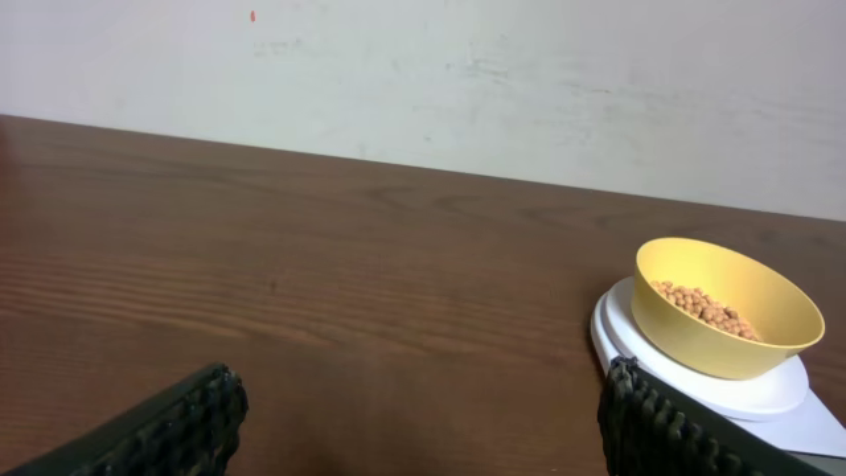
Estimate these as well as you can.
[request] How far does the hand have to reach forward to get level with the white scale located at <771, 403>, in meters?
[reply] Estimated 0.130 m.
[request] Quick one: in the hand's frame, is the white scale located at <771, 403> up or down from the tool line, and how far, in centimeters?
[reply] Go 14.4 cm down.
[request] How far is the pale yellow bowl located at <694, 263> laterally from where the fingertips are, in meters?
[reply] It comes to 0.221 m to the right.
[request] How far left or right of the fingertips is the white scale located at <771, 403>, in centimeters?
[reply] Around 22.3 cm to the right.
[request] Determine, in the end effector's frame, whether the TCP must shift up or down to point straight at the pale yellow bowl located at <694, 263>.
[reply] It's down.
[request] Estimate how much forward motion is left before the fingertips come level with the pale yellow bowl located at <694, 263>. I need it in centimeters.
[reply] Something like 23.7 cm.
